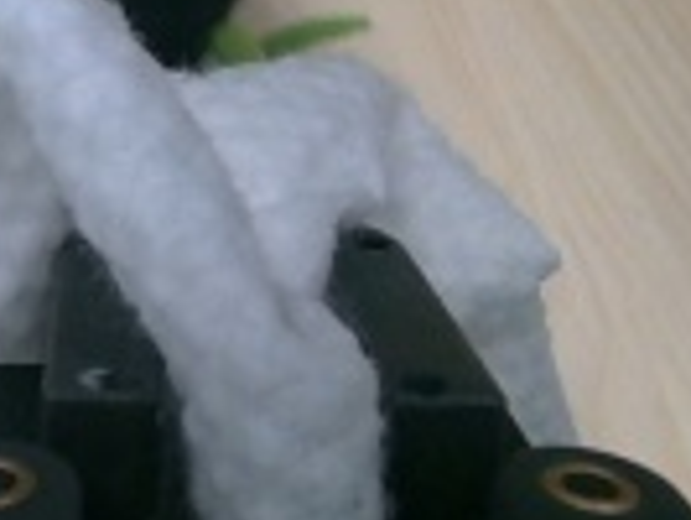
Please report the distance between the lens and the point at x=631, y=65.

29.5 centimetres

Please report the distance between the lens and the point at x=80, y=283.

8.7 centimetres

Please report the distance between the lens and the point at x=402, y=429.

7.7 centimetres

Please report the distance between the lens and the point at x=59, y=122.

8.1 centimetres

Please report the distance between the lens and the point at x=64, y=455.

7.4 centimetres

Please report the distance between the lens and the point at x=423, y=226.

10.3 centimetres

